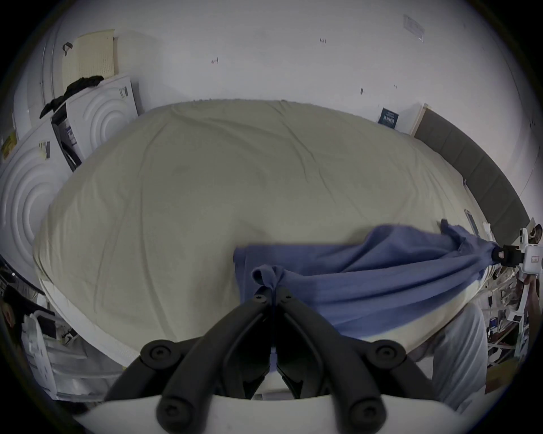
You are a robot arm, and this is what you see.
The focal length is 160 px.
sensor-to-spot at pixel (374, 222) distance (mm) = 250
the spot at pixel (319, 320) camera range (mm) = 66
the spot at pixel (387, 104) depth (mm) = 810
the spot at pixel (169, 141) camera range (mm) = 369
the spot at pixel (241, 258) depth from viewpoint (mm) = 191
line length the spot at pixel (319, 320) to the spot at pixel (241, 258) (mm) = 139
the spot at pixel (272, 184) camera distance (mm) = 283
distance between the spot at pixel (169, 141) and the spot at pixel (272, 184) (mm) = 347
